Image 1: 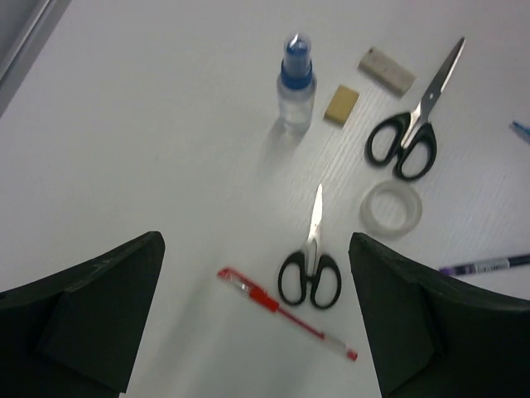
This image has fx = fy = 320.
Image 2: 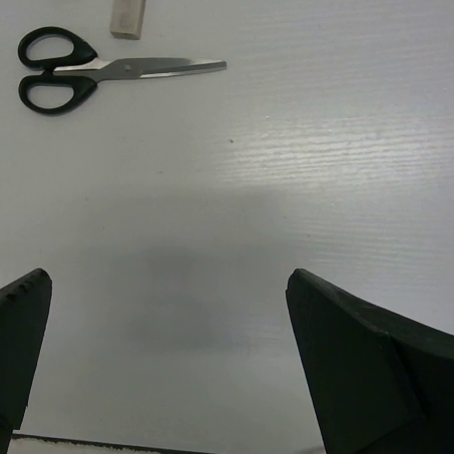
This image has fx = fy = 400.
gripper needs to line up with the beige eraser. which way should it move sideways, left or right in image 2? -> left
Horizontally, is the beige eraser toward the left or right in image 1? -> right
